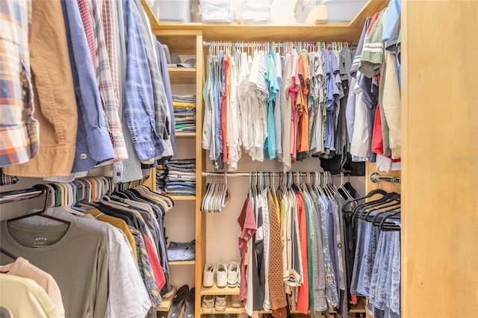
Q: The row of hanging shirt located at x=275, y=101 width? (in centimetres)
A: 109.8 centimetres
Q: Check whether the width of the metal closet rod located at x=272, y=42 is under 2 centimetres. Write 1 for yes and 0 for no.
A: 0
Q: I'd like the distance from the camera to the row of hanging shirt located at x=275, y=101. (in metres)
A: 2.180 metres
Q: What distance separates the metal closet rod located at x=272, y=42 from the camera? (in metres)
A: 2.315 metres
